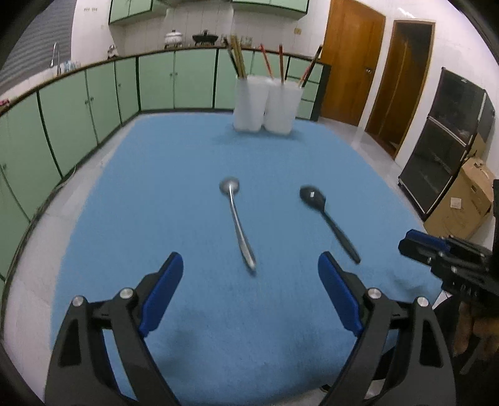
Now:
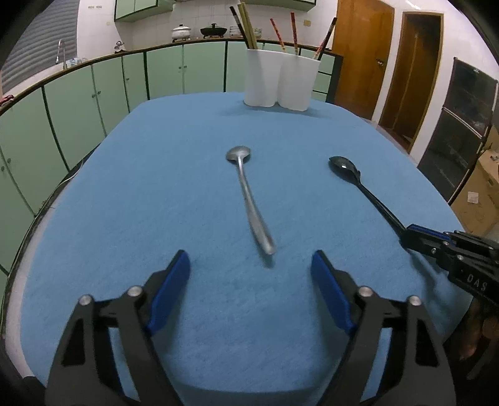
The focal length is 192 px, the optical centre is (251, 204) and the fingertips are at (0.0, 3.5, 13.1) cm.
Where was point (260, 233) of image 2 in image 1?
[247, 253]
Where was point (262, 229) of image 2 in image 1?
[248, 250]
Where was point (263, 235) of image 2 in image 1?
[248, 255]
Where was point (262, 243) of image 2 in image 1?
[247, 260]
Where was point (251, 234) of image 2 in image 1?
[240, 254]
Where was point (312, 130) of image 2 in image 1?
[292, 157]
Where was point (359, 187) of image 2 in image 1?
[322, 215]
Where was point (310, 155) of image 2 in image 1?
[288, 183]
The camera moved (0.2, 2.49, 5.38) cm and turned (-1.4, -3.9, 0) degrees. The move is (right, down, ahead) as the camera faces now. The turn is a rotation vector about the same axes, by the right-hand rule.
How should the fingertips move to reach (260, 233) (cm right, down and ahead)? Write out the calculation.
Match in image 1: (247, 253)
Lens distortion: too large to triangulate
Depth by eye: about 13.7 cm
Right of the camera = (x - centre x) * depth / focal length = (260 - 251) * 13.7 / 192 = 0.6 cm
Down from the camera = (y - centre y) * depth / focal length = (233 - 204) * 13.7 / 192 = 2.1 cm
Offset = (right, down, depth) - fingertips = (0.6, 2.1, 13.7) - (0.0, 3.5, 13.1) = (0.6, -1.4, 0.6) cm
If I closed now, would that point be between the fingertips? maybe
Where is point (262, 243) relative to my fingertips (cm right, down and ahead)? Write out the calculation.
Match in image 1: (247, 260)
Lens distortion: too large to triangulate
Depth by eye: about 13.1 cm
Right of the camera = (x - centre x) * depth / focal length = (262 - 251) * 13.1 / 192 = 0.8 cm
Down from the camera = (y - centre y) * depth / focal length = (243 - 204) * 13.1 / 192 = 2.7 cm
Offset = (right, down, depth) - fingertips = (0.8, 2.7, 13.1) - (0.0, 3.5, 13.1) = (0.8, -0.8, 0.0) cm
If I closed now, would that point be between the fingertips? yes
